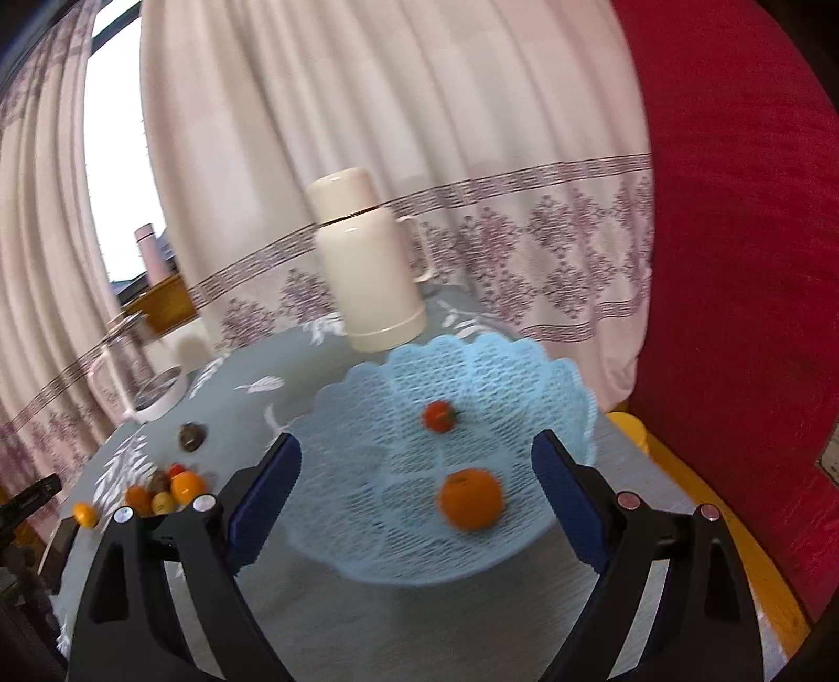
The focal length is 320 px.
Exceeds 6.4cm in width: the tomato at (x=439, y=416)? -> No.
